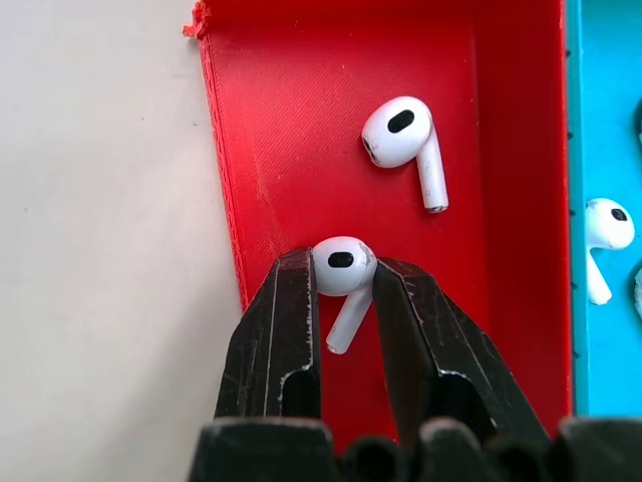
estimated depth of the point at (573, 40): 7.6 cm
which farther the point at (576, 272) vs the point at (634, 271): the point at (634, 271)
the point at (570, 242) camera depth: 8.3 cm
